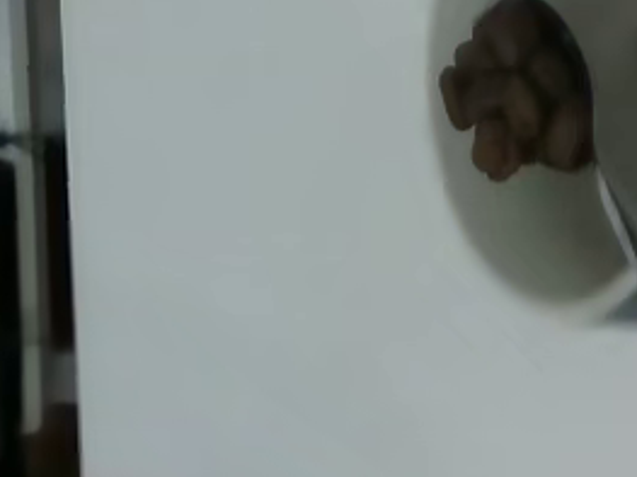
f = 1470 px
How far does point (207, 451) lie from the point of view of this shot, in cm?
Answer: 64.8 centimetres
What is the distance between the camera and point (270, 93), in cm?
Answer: 55.5 centimetres
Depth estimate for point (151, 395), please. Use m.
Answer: 0.712 metres
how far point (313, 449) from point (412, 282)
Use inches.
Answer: 4.2 inches
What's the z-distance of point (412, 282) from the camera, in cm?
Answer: 46.6 centimetres
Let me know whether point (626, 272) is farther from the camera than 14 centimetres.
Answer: yes
